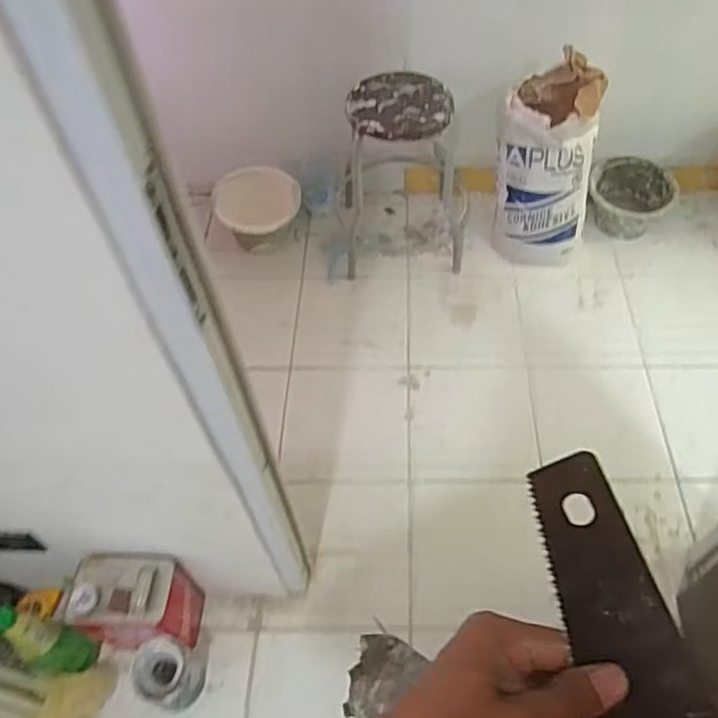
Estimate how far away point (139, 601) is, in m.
1.193
